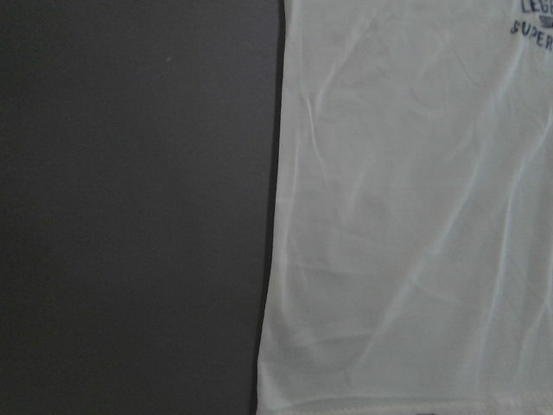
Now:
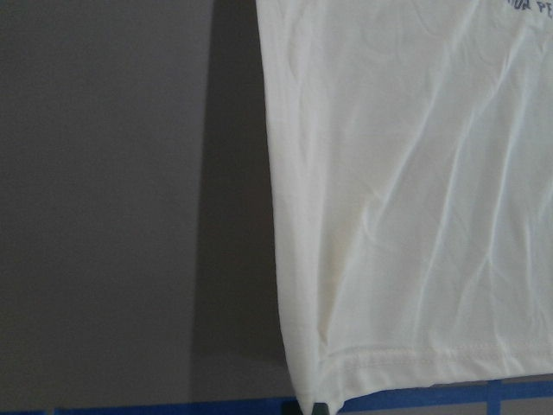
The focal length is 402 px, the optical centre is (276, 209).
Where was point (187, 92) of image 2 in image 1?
[249, 159]
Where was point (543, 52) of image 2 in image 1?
out of view
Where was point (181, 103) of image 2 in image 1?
[245, 170]
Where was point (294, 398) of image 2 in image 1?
out of view
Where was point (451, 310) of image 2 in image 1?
[513, 360]
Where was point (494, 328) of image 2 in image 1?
out of view
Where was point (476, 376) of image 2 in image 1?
out of view
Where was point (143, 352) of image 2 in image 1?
out of view
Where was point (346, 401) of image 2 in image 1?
out of view
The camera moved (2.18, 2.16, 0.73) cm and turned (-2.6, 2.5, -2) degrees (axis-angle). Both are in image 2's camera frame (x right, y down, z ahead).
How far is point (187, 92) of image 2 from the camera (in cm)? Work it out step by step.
In image 1: (249, 159)
Lens distortion: small
Without the rotation = (249, 159) rotated by (2.6, -2.5, 2) degrees = (233, 139)
Parallax in y = 139 - 92 = 47 px
Pixels from centre = 139 - 209 = -70 px
Depth = (focal length * move down - pixels from centre * move ahead) / parallax = (402 * 2.16 - (-70) * 0.73) / 47 = (868.32 - (-51.1)) / 47 = 919.42 / 47 = 19.6 cm
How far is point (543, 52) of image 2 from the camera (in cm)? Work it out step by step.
In image 1: out of view, so can't triangulate
Depth ≈ 25.6 cm
